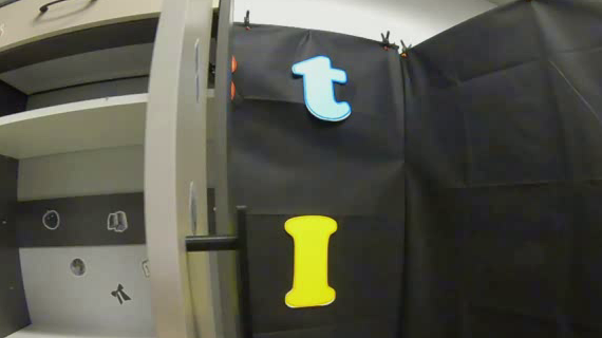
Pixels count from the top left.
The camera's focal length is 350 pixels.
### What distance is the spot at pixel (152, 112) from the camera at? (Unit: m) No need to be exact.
0.15 m

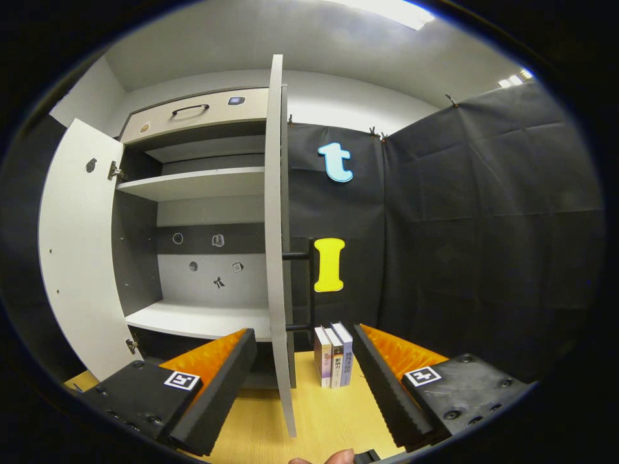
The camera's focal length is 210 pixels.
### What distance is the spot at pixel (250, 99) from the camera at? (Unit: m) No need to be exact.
0.44 m

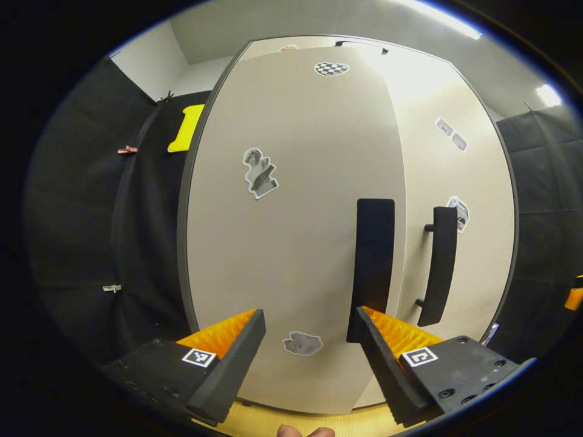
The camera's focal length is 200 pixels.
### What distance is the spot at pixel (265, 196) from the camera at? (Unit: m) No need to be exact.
0.21 m

